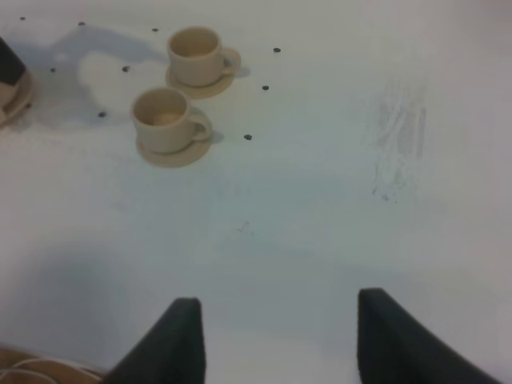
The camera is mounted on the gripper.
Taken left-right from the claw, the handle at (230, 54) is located 3.0 cm left.
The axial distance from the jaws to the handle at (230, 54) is 44.0 cm.
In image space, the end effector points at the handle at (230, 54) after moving up.
